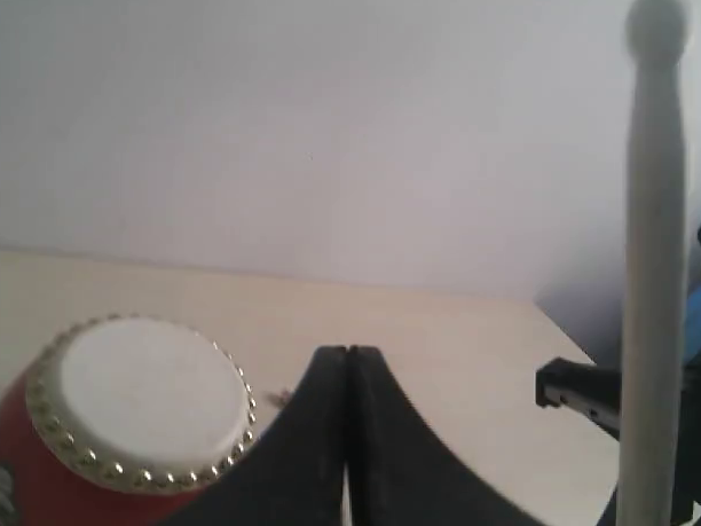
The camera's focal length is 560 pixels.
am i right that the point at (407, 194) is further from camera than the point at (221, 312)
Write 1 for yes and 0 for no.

1

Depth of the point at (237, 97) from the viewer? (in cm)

51.3 cm

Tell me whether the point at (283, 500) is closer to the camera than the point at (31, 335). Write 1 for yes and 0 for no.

1

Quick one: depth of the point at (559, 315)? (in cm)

119.6 cm

